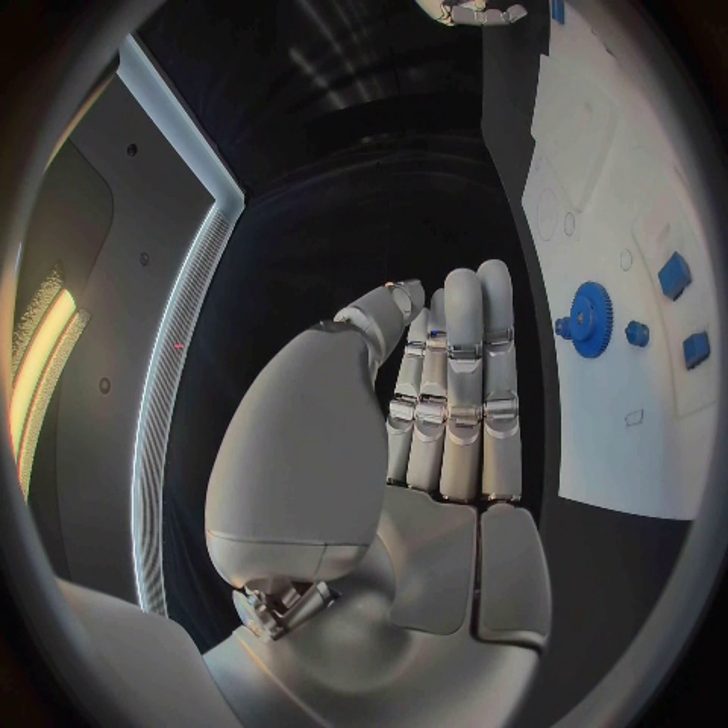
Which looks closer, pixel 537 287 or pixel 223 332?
pixel 537 287

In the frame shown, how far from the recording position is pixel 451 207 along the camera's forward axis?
1.984ft

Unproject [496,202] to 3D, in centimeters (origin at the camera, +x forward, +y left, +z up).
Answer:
(56.4, -46.5, 46.6)

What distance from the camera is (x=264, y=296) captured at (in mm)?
875

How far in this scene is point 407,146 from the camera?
81.6 cm

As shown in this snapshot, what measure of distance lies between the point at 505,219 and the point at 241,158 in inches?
78.04

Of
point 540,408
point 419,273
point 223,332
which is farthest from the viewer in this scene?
point 223,332

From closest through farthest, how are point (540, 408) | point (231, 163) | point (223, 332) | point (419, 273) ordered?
point (540, 408), point (419, 273), point (223, 332), point (231, 163)

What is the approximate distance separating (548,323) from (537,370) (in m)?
0.082

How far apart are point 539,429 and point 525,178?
353mm

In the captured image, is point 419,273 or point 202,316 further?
point 202,316

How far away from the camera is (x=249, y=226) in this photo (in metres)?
1.215

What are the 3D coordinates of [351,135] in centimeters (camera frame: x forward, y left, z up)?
(100.6, 10.5, 117.6)

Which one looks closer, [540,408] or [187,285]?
[540,408]

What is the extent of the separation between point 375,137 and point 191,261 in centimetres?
146.4

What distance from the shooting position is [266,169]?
129.3 centimetres

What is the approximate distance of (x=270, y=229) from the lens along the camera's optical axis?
1.051 meters

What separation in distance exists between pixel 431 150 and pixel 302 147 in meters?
0.965

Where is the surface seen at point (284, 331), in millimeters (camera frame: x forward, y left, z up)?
(757, 323, 102)

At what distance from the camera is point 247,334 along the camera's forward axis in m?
0.856

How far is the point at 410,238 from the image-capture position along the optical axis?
0.635 metres

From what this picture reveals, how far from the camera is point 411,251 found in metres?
0.618

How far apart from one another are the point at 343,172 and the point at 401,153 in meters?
0.324
